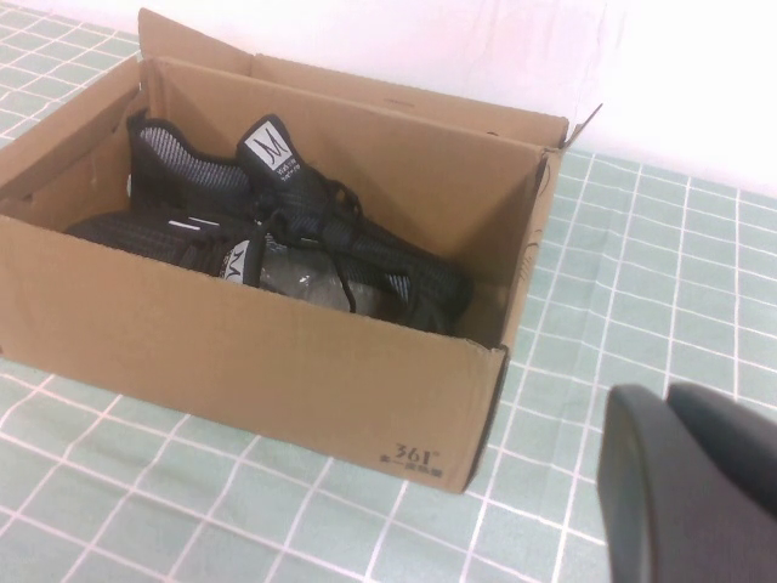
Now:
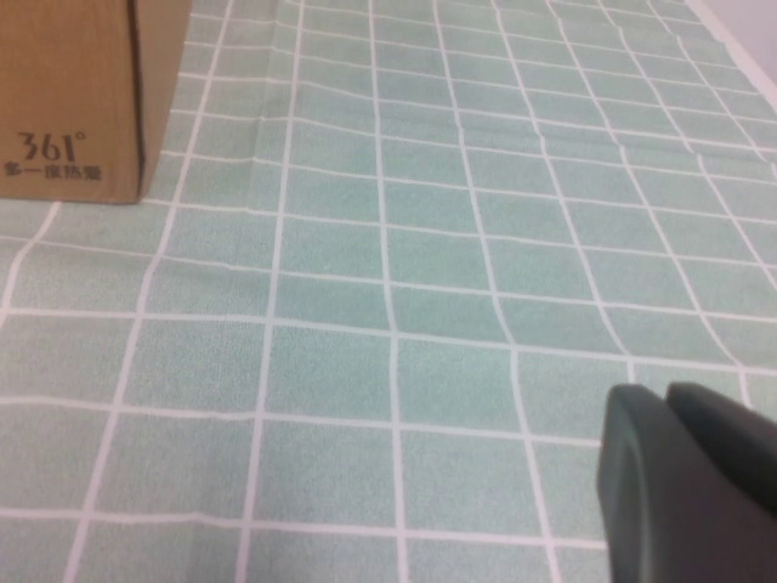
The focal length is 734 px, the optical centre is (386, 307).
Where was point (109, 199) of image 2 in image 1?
[442, 489]
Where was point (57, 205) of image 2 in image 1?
[406, 484]
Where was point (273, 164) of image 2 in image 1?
[566, 473]
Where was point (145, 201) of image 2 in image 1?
[466, 492]
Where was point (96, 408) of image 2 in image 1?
out of view
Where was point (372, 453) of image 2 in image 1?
out of view
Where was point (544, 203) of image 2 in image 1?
out of view
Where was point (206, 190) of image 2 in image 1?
[511, 489]
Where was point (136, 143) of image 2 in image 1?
[472, 465]
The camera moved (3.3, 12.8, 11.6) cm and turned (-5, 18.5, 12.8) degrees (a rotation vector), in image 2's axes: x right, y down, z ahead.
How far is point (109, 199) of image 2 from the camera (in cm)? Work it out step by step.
In image 1: (442, 489)
Lens distortion: small
With the camera's turn undone = (442, 489) rotated by (5, -18.5, -12.8) degrees = (237, 435)
Shift in y = 435 - 199 = 236 px
Pixels from centre = 435 - 307 = 128 px
Depth = (focal length · move down - pixels from centre · move ahead) / shift = (734 · 12.8 - 128 · 11.6) / 236 = (9395.2 - 1484.8) / 236 = 7910.4 / 236 = 33.5 cm
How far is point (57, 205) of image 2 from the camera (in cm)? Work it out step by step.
In image 1: (406, 484)
Lens distortion: small
With the camera's turn undone = (406, 484) rotated by (5, -18.5, -12.8) degrees = (199, 441)
Shift in y = 441 - 205 = 236 px
Pixels from centre = 441 - 307 = 134 px
Depth = (focal length · move down - pixels from centre · move ahead) / shift = (734 · 12.8 - 134 · 11.6) / 236 = (9395.2 - 1554.4) / 236 = 7840.8 / 236 = 33.2 cm
